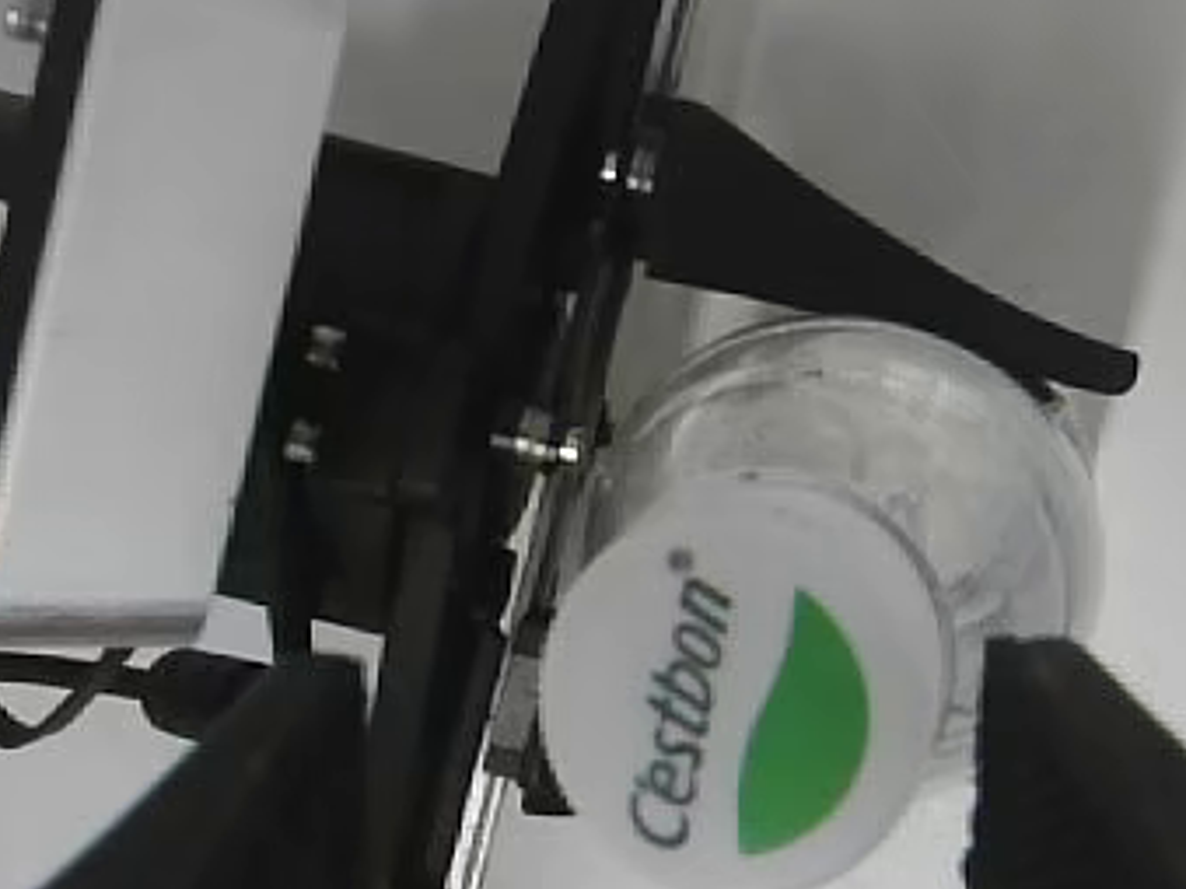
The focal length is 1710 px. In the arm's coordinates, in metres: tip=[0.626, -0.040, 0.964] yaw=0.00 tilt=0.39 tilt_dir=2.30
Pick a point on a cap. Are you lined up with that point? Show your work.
Cap: at (743, 705)
Where the gripper would land: (696, 745)
Offset right in the image ~ 0.004 m
Offset up in the image ~ 0.003 m
Image right, in the arm's axes = (cos(yaw), sin(yaw)) = (cos(0.00), sin(0.00)) = (1.000, 0.000)
Image up, in the arm's axes = (-sin(yaw), cos(yaw)) = (0.000, 1.000)
Move = offset right * image right + offset up * image up = 0.004 * (1.000, 0.000) + 0.003 * (0.000, 1.000) = (0.004, 0.003) m
Target = tip + move = (0.626, -0.040) + (0.004, 0.003) = (0.630, -0.037) m
Length of the move = sqrt(0.004**2 + 0.003**2) = 0.005 m
Lined up (within 0.02 m)? 0.005 < 0.02, so yes
